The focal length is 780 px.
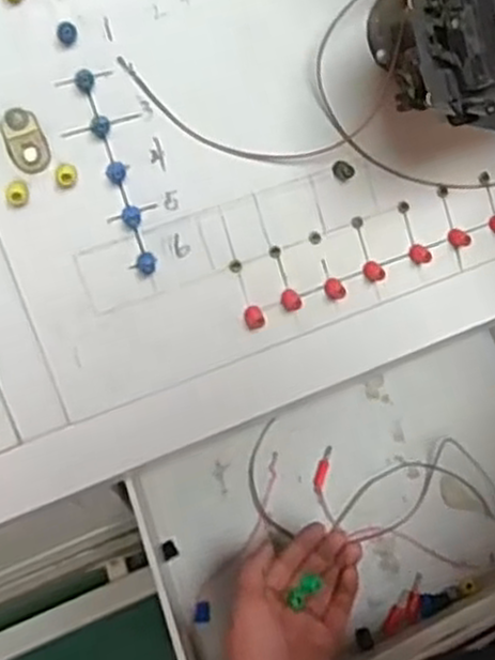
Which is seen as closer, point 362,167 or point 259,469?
point 362,167

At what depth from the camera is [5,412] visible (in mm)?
595

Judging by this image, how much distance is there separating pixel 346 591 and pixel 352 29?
425 mm

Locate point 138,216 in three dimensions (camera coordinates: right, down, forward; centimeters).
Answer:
(-7.7, -8.2, 56.5)

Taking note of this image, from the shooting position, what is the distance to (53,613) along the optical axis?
1.45m

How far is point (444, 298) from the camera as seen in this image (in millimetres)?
778

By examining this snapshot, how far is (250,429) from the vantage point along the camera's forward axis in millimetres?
792

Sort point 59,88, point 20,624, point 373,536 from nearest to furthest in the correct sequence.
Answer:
point 59,88
point 373,536
point 20,624

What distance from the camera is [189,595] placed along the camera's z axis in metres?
0.75

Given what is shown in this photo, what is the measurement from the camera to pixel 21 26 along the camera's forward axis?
1.660 ft

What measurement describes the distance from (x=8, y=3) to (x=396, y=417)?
51.0 cm

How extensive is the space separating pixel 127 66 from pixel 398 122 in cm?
20.8

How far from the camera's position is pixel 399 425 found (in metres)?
0.78

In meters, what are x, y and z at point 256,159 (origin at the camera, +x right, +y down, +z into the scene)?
(0.006, -0.126, 0.570)

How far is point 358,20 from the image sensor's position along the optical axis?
1.771 feet

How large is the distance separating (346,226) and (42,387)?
25.0 cm

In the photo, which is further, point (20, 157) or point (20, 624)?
point (20, 624)

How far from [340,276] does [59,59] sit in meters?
0.26

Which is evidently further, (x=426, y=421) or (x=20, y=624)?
(x=20, y=624)

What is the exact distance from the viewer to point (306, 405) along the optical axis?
796mm

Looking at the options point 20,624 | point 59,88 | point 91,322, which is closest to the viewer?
point 59,88

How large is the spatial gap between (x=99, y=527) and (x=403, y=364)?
33.0 centimetres

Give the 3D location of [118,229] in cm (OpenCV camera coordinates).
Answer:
(-9.1, -7.3, 56.6)
